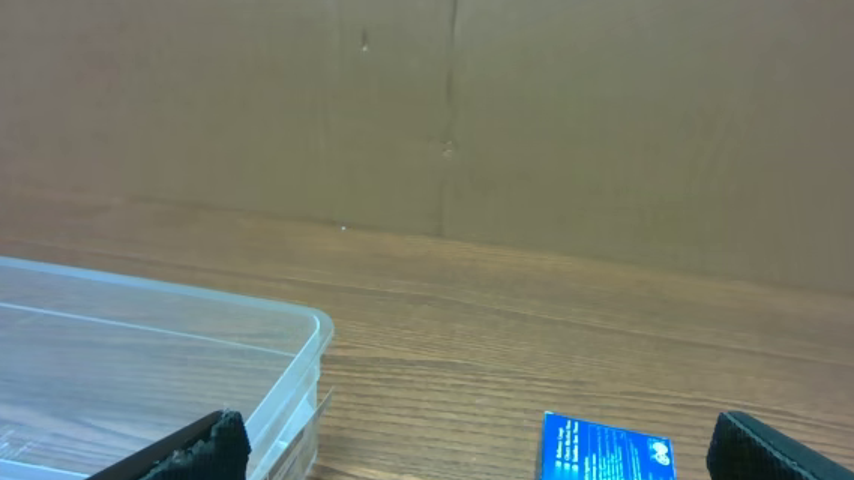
### Looking at a transparency of this image from the side where it reads correctly, is the container at <131, 353> to the left or right?
Left

### Suppose the image were accidentally flipped top-to-bottom. On which side of centre would the container at <131, 353> then be, left or right?
Left

### Suppose the image were accidentally flipped top-to-bottom. On which side of centre would the blue box at <607, 465> then be, left or right?
Right

